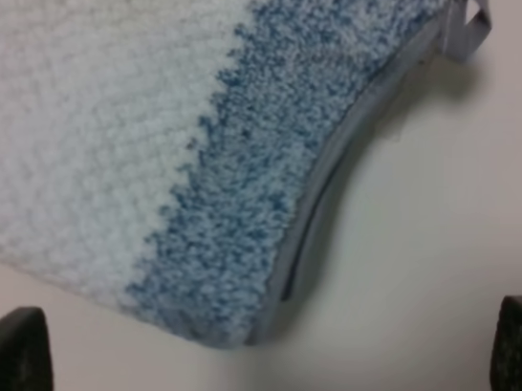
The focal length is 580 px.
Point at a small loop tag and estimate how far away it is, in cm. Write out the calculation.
Pixel: (462, 38)
Opposite edges: (445, 13), (490, 15)
Apparent span = √((490 - 445)² + (15 - 13)²) = 45 px
True span ≈ 1.4 cm
Depth = focal length × true span / apparent span = 580 × 1.4 / 45 = 18.0 cm
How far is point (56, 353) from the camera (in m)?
0.236
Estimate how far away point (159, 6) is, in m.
0.186
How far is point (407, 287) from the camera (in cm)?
24.2
